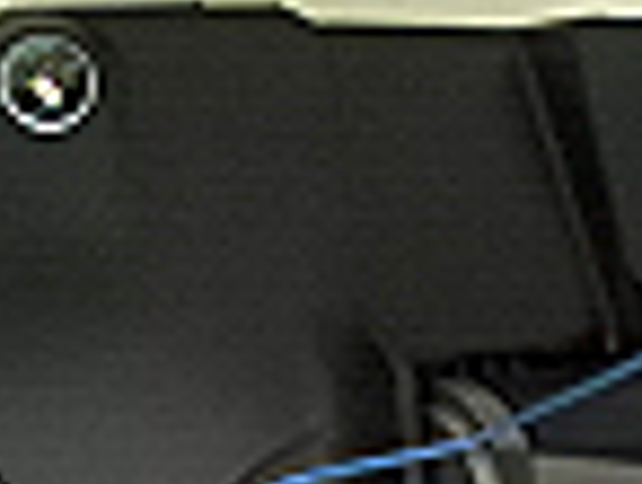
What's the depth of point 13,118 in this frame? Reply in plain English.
From the viewpoint of this photo, point 13,118 is 42.5 cm away.
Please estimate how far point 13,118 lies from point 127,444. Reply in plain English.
The direct distance between point 13,118 and point 127,444 works out to 18.8 cm.
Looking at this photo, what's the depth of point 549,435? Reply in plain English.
The z-distance from the camera to point 549,435 is 38.8 cm.
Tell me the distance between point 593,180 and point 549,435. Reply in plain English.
Point 549,435 lies at a distance from point 593,180 of about 23.3 cm.
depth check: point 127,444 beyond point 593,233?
Nope
